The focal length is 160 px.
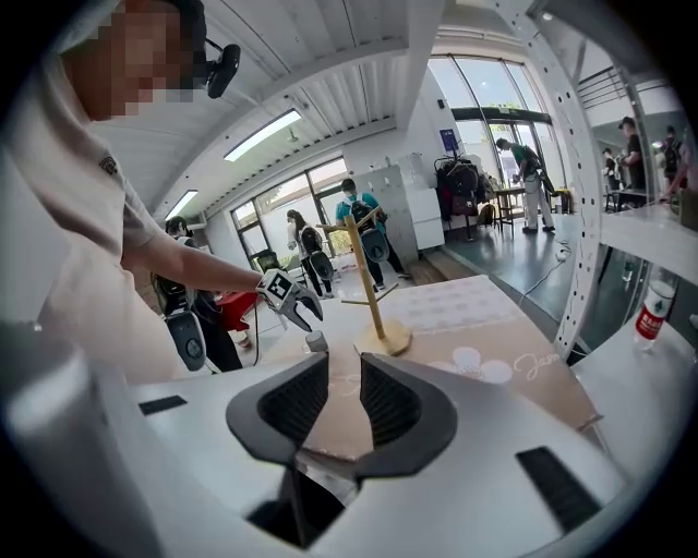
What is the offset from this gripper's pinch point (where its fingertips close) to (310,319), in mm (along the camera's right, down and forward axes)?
(-153, 138, 580)

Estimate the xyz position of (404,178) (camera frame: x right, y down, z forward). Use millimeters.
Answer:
(1027, -1772, 2665)

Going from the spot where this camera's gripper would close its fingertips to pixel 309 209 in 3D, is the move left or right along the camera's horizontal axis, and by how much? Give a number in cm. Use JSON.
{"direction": "left", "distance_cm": 96.3}

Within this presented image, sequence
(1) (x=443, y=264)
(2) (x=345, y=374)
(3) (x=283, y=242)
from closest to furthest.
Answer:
(2) (x=345, y=374)
(1) (x=443, y=264)
(3) (x=283, y=242)

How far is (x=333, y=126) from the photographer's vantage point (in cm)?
251.3

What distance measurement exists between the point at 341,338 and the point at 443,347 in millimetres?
295

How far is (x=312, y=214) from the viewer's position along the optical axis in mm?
3978

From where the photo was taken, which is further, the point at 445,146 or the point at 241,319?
the point at 445,146

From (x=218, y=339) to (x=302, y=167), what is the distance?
3.767 m

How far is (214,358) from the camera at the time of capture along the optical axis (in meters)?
1.177

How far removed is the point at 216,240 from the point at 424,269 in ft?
18.968

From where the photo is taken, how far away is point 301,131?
2383mm

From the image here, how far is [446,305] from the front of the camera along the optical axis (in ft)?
1.594

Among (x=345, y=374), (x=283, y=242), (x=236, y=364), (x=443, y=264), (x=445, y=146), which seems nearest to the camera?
(x=345, y=374)

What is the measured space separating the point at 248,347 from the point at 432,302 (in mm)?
2444

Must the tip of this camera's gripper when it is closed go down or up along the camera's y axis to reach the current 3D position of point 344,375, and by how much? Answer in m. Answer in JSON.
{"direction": "down", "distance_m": 0.188}

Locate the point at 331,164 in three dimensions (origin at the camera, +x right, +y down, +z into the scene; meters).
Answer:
(-0.392, -2.649, 3.475)

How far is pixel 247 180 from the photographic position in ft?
11.584

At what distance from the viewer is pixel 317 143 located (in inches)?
116.04

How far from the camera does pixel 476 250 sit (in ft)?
6.857

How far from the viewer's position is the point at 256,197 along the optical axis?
410.2 centimetres

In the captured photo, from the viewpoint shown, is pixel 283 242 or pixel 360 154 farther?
pixel 283 242

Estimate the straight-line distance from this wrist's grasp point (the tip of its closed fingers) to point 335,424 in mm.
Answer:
269

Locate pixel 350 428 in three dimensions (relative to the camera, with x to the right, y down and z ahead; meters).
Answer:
(0.006, 0.276, 0.234)

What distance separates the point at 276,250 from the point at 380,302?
4511 mm

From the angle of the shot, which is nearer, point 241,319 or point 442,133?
point 241,319

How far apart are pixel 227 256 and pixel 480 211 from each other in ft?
22.093
